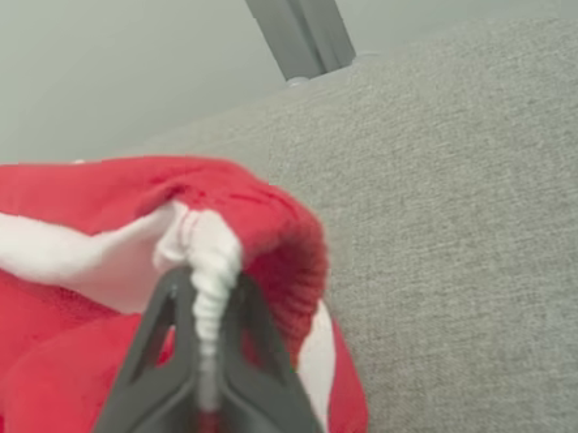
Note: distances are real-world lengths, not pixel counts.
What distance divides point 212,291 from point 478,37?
256 mm

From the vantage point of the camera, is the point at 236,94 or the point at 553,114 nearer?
the point at 553,114

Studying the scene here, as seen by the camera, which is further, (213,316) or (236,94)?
(236,94)

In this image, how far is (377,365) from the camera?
6.94 inches

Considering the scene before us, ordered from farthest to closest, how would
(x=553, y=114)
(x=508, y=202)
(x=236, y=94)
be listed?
(x=236, y=94)
(x=553, y=114)
(x=508, y=202)

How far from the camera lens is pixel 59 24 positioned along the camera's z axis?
632 mm

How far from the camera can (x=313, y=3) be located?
61.2 centimetres

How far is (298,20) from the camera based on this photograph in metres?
0.62

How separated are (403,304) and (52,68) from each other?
0.58 m

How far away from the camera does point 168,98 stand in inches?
26.71

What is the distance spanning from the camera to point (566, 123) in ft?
0.74

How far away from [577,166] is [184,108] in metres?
0.52

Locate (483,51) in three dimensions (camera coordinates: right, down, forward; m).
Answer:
(0.082, -0.070, 0.294)

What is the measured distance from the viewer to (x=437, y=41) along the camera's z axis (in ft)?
1.09

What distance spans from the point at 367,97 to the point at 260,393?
0.797 feet

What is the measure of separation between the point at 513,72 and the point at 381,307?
12.4 centimetres

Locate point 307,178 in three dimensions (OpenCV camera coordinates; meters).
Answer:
(0.007, -0.015, 0.261)

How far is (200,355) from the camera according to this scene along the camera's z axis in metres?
0.08

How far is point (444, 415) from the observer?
159 mm

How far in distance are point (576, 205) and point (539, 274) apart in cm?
2.8

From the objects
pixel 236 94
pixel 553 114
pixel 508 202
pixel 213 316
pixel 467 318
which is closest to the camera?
pixel 213 316

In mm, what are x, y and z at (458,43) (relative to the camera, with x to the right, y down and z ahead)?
(77, -79, 316)
